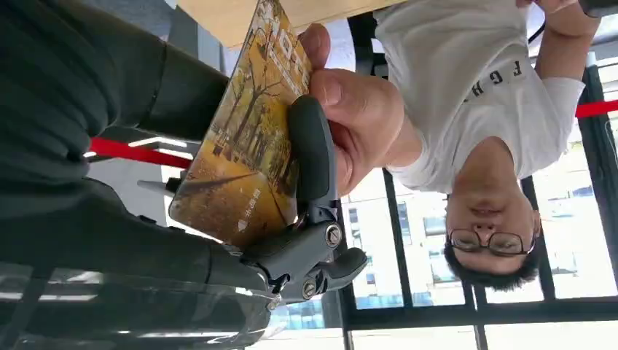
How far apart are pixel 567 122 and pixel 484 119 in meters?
0.19

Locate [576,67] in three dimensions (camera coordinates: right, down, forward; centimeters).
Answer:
(58.3, -24.1, 68.3)

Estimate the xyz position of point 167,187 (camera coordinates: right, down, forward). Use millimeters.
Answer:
(-504, 36, 1113)

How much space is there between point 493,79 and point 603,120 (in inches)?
125.90

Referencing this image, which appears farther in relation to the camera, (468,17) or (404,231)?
(404,231)

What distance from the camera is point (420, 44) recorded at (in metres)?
0.77

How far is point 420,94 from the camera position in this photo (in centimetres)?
77.0

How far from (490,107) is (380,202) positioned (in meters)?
2.97

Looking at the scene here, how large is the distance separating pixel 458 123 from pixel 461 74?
0.12m

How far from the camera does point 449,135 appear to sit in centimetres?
72.8

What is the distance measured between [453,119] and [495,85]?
11.8 centimetres

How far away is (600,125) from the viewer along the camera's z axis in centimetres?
291.2

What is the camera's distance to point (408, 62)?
30.83 inches

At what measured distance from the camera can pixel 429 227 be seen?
3.43 meters

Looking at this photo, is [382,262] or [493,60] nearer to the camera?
[493,60]

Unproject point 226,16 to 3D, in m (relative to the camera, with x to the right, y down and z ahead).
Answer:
(-0.137, -0.266, 0.516)

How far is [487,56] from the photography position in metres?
0.71

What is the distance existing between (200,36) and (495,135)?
116.6 centimetres

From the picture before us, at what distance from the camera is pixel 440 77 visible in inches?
29.37

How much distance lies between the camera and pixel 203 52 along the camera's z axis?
131.0 cm

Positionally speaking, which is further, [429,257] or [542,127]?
[429,257]
